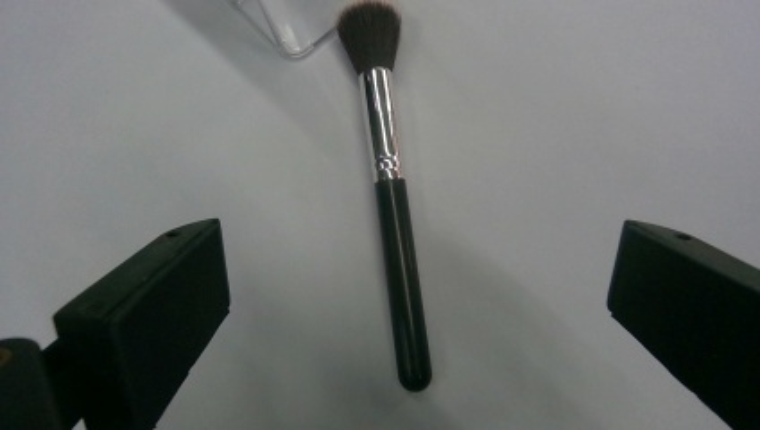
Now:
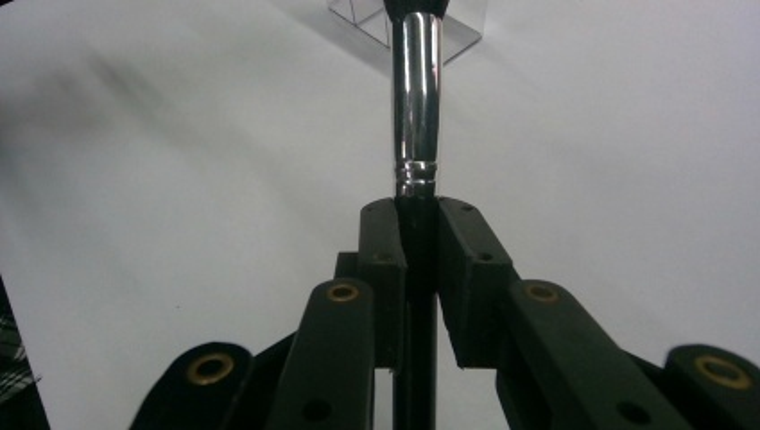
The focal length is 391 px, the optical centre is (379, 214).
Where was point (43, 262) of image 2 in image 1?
out of view
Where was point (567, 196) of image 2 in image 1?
[483, 302]
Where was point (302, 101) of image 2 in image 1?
[91, 106]
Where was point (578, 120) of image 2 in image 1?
[517, 161]
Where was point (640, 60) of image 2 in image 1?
[627, 43]
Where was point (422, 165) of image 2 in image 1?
moved
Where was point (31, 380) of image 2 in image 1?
out of view
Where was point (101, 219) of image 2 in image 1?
out of view
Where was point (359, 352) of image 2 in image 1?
on the gripper
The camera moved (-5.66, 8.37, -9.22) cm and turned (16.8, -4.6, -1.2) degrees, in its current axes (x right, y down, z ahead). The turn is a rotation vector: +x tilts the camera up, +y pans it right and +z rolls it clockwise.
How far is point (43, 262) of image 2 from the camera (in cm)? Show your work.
Match in image 1: out of view, so can't triangulate
Depth ≈ 23.5 cm
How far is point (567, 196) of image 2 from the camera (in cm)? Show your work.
Match in image 1: (483, 302)
Lens distortion: small
Without the rotation = (483, 302) rotated by (-16.8, 4.6, 1.2) degrees = (529, 443)
Shift in y = 443 - 196 = 247 px
Pixels from centre = 443 - 214 = 229 px
Depth = (focal length · move down - pixels from centre · move ahead) / shift = (391 · 8.37 - 229 · (-9.22)) / 247 = (3272.67 - (-2111.38)) / 247 = 5384.05 / 247 = 21.8 cm
